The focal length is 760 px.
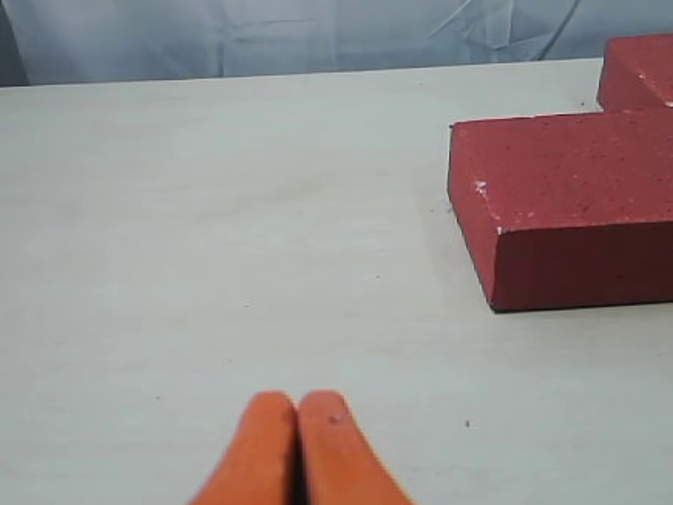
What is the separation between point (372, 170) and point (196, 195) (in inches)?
4.74

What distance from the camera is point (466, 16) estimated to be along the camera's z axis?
683mm

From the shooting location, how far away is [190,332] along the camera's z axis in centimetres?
38.7

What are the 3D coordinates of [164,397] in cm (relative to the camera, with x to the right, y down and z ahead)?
(-8.0, 6.8, 35.0)

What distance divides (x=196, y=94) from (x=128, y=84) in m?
0.072

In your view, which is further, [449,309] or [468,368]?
[449,309]

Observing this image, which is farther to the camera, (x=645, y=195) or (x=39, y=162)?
(x=39, y=162)

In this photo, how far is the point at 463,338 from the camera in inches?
14.89

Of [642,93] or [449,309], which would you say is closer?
[449,309]

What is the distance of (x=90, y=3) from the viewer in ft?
2.202

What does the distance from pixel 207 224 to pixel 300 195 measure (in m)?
0.066

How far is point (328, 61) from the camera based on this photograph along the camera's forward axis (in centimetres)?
70.3

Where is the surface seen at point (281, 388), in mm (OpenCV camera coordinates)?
(-26, 63, 354)

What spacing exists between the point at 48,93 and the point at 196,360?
0.387 metres

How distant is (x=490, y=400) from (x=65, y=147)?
0.382 m

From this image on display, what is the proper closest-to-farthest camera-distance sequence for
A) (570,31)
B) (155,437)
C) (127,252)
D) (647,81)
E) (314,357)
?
(155,437) → (314,357) → (127,252) → (647,81) → (570,31)

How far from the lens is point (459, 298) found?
1.325 ft

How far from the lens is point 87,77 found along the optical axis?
0.710 m

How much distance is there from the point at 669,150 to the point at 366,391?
213 mm

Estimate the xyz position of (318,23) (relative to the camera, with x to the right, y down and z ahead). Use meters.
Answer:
(-0.016, -0.205, 0.683)

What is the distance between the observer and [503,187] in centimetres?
39.6

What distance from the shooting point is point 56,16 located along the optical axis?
677 millimetres

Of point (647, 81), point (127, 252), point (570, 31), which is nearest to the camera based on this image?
point (127, 252)
